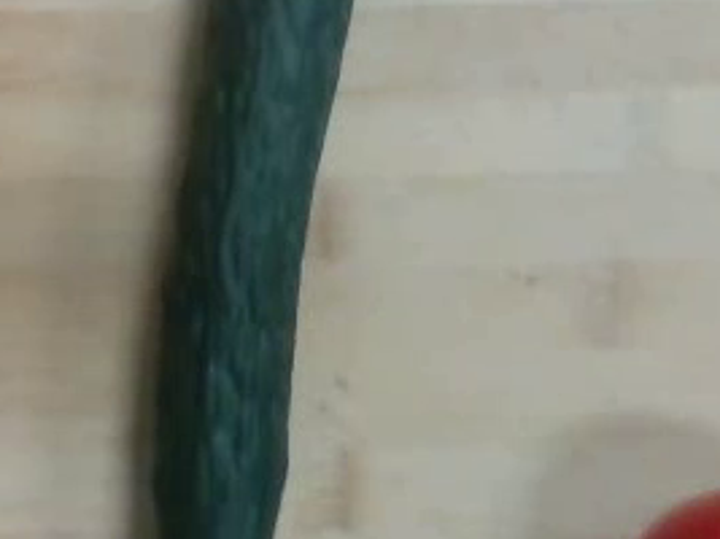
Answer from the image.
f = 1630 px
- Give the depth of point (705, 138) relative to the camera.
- 450 millimetres.
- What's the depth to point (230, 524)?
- 385 millimetres.
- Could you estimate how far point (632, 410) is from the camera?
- 427 millimetres.
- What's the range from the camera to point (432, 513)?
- 415 millimetres.
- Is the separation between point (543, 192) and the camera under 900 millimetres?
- Yes.
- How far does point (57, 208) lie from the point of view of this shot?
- 430 millimetres.
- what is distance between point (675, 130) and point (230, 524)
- 163 millimetres.
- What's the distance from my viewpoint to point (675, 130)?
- 450 millimetres.
